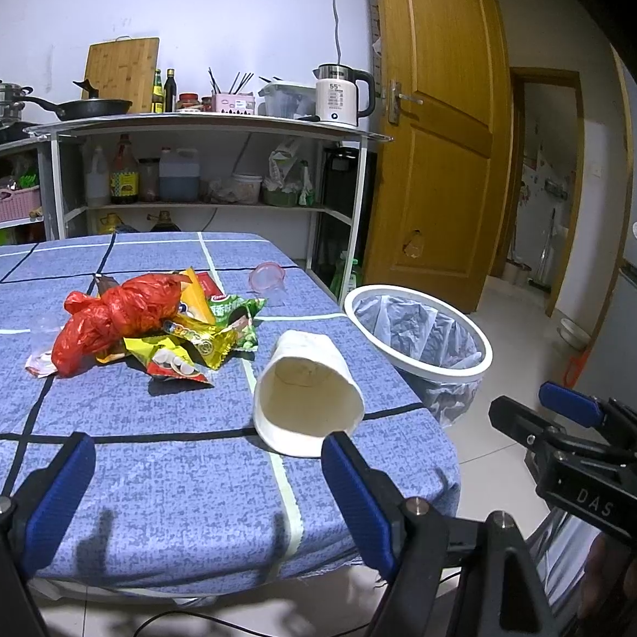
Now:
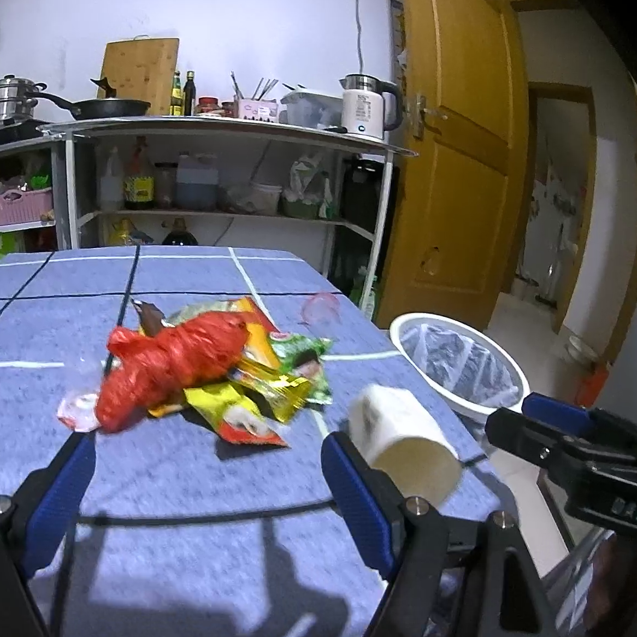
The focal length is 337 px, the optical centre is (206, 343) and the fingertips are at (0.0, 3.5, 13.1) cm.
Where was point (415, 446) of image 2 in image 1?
[320, 381]
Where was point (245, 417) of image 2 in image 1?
[171, 358]
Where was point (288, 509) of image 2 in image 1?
[202, 434]
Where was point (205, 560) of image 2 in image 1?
[122, 470]
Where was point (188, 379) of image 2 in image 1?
[125, 329]
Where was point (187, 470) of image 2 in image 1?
[121, 402]
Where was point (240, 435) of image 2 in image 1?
[164, 371]
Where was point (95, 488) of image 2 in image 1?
[45, 415]
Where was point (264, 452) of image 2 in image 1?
[190, 390]
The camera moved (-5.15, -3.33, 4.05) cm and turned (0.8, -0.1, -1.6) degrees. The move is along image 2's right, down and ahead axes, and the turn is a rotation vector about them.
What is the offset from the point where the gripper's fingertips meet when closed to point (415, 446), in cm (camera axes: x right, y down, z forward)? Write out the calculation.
In image 1: (320, 381)
Lens distortion: too large to triangulate
Depth ≈ 13.8 cm
Right of the camera ≈ 10.4 cm
Down from the camera ≈ 5.1 cm
Offset = (right, down, depth) − fingertips = (10.4, 5.1, 13.8) − (0.0, 3.5, 13.1) = (10.4, 1.6, 0.7) cm
Between the fingers? no
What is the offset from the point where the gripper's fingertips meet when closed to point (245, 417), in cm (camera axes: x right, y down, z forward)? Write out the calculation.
In image 1: (171, 358)
Lens distortion: small
Corrected for the turn = (171, 358) rotated by (-0.8, 0.1, 1.6) degrees = (171, 362)
Parallax in x = 171 − 245 = -74 px
Pixels from centre = 171 − 206 = -35 px
Depth = (focal length × move right − pixels from centre × move ahead) ÷ parallax = (337 × (-5.15) − (-35) × 4.05) ÷ (-74) = (-1735.55 − (-141.75)) ÷ (-74) = -1593.8 ÷ (-74) = 21.5 cm
Right of the camera ≈ 2.6 cm
Down from the camera ≈ 4.9 cm
Offset = (right, down, depth) − fingertips = (2.6, 4.9, 21.5) − (0.0, 3.5, 13.1) = (2.6, 1.4, 8.4) cm
Between the fingers? no
